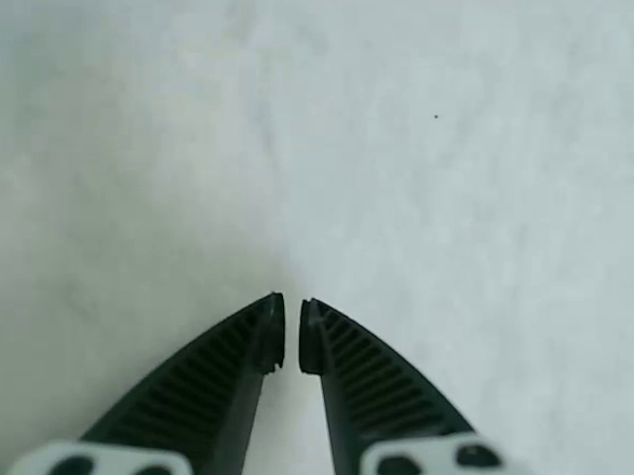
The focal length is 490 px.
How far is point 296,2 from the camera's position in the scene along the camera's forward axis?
0.157m

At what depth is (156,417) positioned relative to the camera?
0.290ft

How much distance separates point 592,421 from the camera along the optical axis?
0.510 ft

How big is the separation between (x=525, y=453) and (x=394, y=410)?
8.4 cm

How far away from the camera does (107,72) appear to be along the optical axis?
0.149 metres

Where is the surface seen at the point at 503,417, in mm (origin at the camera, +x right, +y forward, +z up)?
(57, 154, -55)

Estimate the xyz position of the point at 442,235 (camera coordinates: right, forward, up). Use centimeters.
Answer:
(4.0, 15.7, 0.1)

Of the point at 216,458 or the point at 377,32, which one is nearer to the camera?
the point at 216,458

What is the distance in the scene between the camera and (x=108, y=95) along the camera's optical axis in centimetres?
14.9

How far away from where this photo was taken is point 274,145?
0.154 m

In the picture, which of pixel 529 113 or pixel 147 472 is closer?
pixel 147 472

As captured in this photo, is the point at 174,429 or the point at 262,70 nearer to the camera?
the point at 174,429

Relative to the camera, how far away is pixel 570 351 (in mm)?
157

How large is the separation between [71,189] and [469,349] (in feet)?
0.428

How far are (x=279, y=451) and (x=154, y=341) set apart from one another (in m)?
0.050

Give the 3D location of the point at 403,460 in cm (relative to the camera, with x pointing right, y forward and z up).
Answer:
(1.4, 7.9, -3.5)

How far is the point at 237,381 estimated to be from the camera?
0.099 metres

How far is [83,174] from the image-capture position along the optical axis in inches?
5.74

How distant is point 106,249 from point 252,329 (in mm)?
58

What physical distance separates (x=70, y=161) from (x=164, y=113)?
31 mm

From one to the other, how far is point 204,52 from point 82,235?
0.068 m
